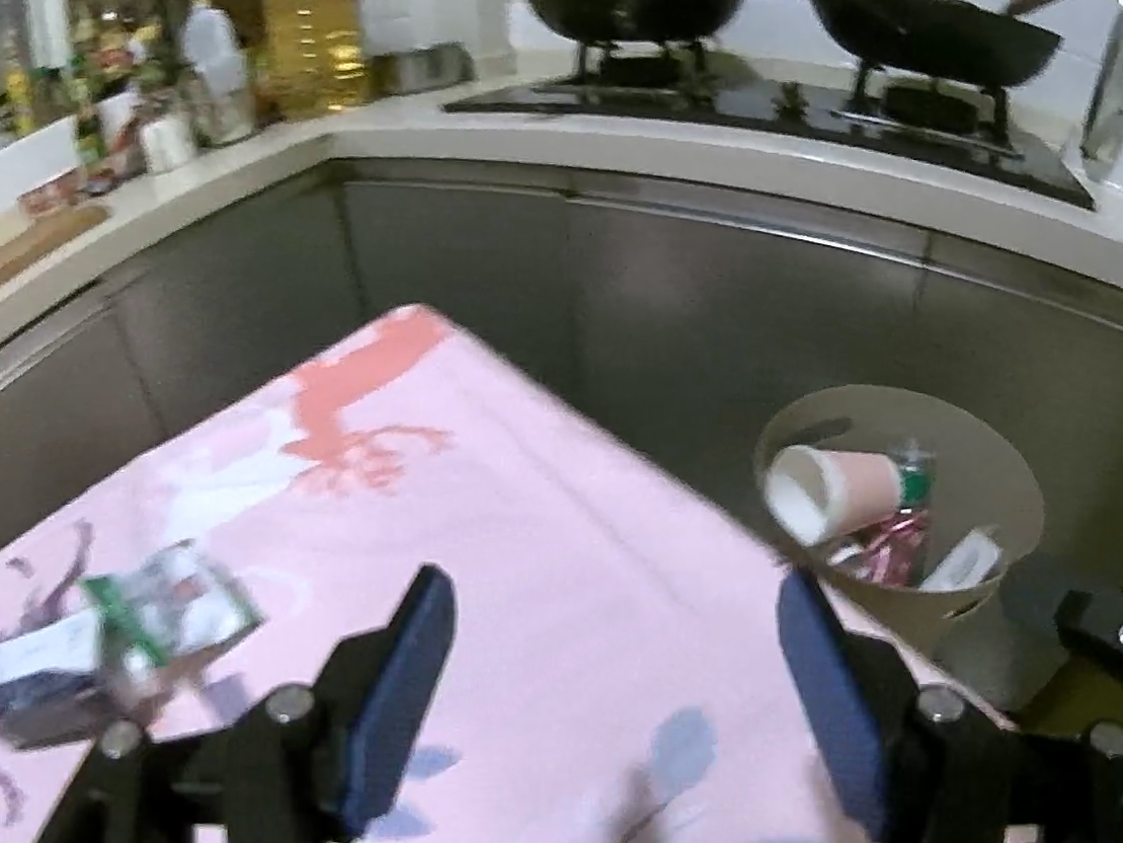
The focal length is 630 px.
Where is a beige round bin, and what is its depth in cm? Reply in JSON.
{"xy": [984, 484], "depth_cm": 42.9}
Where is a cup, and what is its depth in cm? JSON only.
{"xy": [820, 493], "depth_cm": 40.1}
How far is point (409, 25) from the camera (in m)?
1.029
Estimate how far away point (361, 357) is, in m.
0.454
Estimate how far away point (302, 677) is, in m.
0.255
